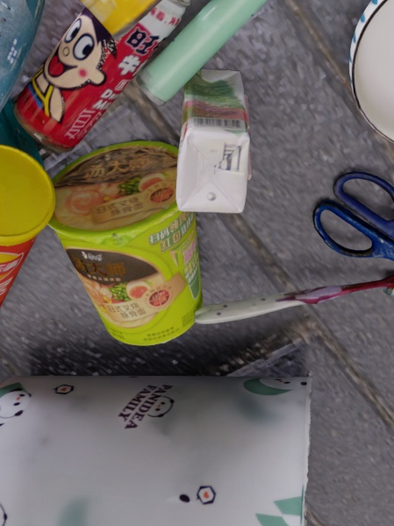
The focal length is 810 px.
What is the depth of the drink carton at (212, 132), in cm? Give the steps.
Opposite edges: (218, 70), (211, 212)
Physical span ≈ 9.2 cm
Span in the image = √((218 - 211)² + (212 - 70)²) = 142 px
Depth = focal length · physical span / span in the image = 810 · 9.2 / 142 = 52.5 cm
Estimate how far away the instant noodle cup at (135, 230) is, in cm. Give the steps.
Opposite edges: (136, 140), (135, 346)
Physical span ≈ 15.1 cm
Span in the image = √((136 - 135)² + (346 - 140)²) = 206 px
Depth = focal length · physical span / span in the image = 810 · 15.1 / 206 = 59.4 cm
